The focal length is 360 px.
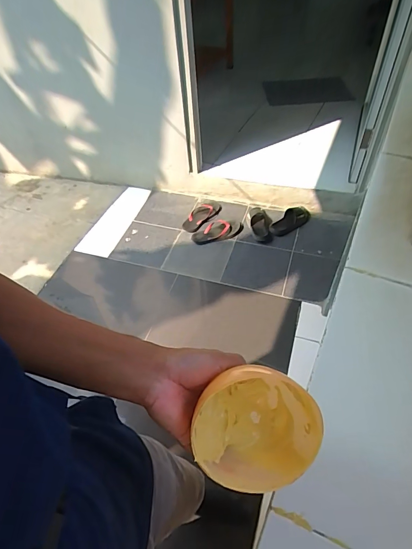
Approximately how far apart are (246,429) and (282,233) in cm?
158.5

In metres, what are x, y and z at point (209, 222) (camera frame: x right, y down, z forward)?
(0.019, -0.284, 1.977)

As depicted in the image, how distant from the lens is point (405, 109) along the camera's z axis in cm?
92.9

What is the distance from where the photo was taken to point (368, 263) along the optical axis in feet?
2.133

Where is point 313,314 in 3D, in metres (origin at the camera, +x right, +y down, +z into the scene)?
(0.449, 0.170, 1.514)

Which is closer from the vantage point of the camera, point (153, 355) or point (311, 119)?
point (153, 355)

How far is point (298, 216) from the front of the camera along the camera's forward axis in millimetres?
1911

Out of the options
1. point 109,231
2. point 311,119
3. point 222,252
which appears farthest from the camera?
point 311,119

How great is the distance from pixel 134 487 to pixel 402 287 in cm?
50.8

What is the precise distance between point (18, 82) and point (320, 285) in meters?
1.939

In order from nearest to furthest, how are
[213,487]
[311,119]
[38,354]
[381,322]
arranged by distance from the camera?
[38,354] → [381,322] → [213,487] → [311,119]

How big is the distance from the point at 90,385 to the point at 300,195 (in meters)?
1.788

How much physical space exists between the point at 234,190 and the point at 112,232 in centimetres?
73.2

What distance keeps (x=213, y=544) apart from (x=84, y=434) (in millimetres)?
910

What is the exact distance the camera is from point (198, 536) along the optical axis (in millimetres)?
1064

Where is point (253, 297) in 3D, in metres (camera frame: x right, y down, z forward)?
(0.218, 0.107, 1.656)

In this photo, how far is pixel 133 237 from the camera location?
197.6 cm

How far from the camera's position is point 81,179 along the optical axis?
2376 mm

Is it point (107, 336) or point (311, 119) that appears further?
point (311, 119)

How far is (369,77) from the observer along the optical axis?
7.220 feet

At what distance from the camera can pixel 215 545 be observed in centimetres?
104.6

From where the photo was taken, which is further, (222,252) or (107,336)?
(222,252)

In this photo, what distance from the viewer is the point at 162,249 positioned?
1890mm
